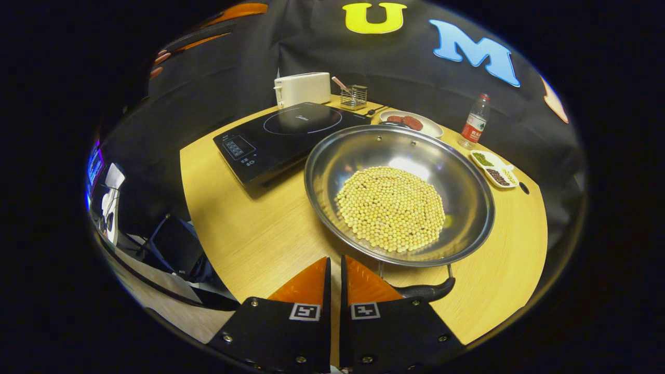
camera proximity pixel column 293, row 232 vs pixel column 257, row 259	pixel column 257, row 259
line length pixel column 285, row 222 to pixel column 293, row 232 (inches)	0.9
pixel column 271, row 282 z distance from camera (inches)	6.3
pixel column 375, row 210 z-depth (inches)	8.7
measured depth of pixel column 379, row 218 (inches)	8.4
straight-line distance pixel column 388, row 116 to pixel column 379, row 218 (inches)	17.2
